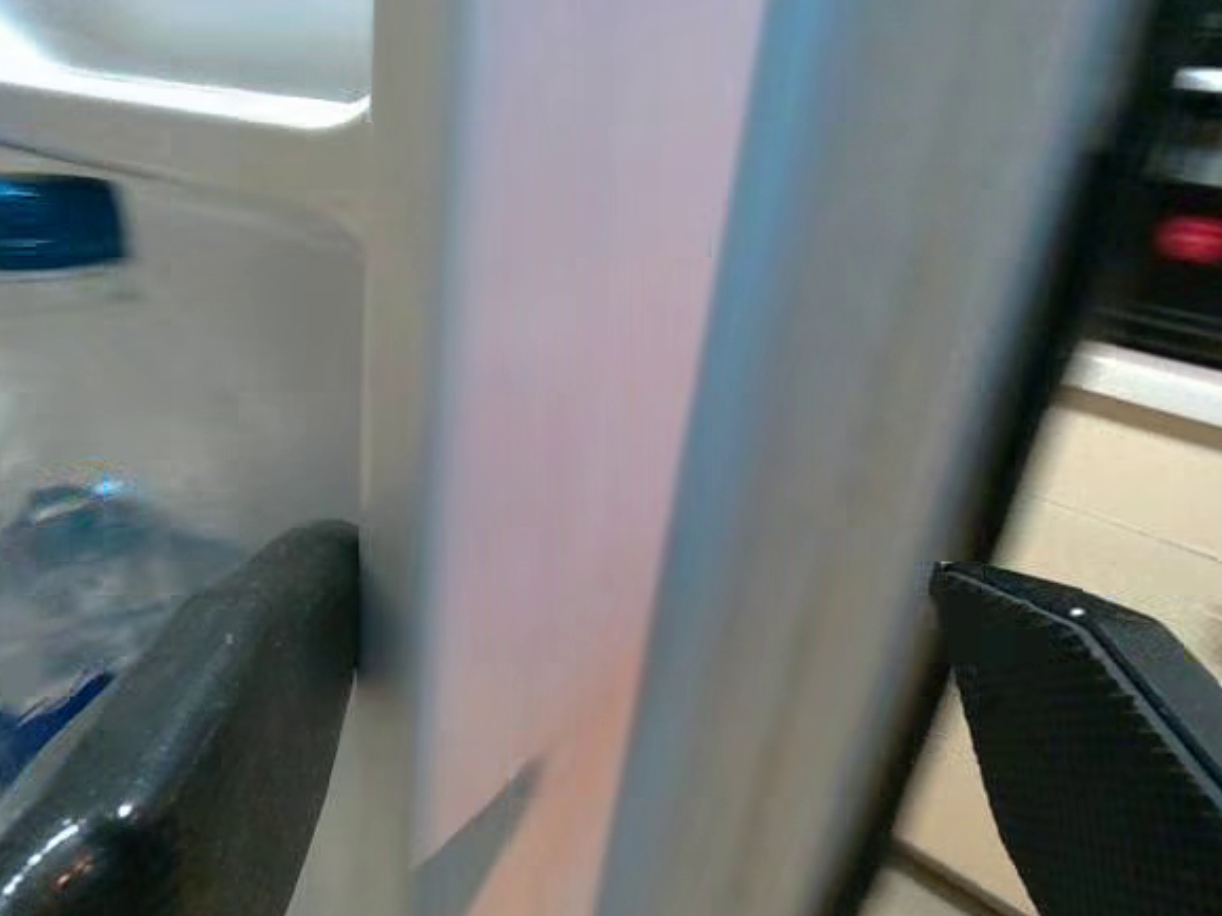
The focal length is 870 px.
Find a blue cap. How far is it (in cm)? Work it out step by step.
Position in the image: (15, 220)
Opposite edges: (13, 174), (13, 271)
Span in the image = 271 − 174 = 97 px
Physical span ≈ 1.3 cm
Distance = focal length × physical span / span in the image = 870 × 1.3 / 97 = 11.7 cm
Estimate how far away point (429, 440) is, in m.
0.083
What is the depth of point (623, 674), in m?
0.141
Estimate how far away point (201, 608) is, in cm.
7.5
